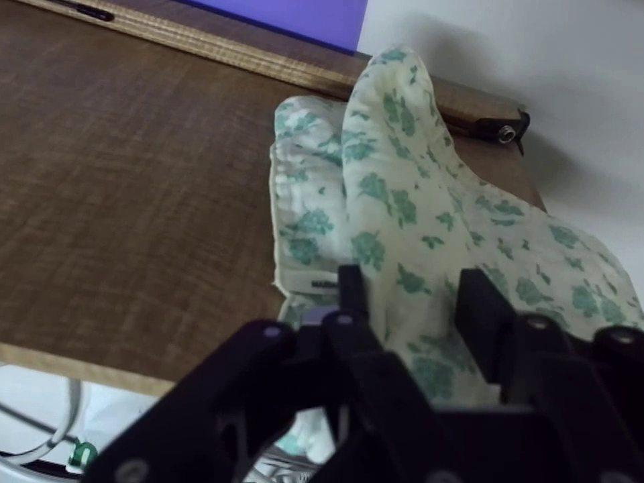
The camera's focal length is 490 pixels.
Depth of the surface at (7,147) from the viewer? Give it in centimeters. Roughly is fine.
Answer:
20 cm
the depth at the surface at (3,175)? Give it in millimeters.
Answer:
190 mm
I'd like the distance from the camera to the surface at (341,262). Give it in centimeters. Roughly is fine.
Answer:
18 cm
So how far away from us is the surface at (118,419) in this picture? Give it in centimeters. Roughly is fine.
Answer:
44 cm
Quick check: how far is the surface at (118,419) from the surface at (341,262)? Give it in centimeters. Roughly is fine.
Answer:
35 cm
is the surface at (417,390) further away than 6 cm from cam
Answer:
yes
